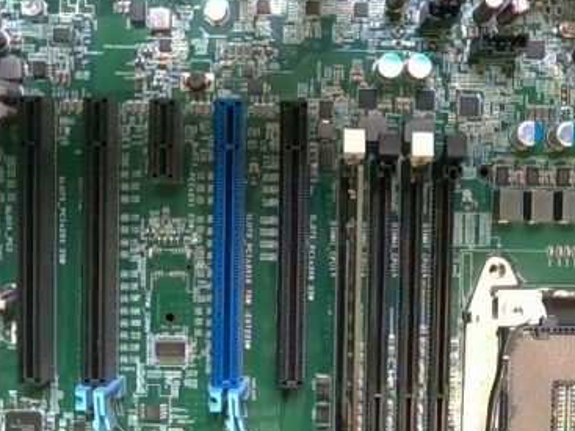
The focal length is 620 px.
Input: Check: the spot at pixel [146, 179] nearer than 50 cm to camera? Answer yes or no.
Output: yes
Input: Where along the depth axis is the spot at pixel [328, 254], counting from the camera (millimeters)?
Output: Estimated at 203 mm.
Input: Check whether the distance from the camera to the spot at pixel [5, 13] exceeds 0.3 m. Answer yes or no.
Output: no
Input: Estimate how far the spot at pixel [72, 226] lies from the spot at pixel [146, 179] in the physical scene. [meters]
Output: Close to 0.028 m.
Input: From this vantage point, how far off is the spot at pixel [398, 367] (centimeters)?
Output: 20.2 cm.
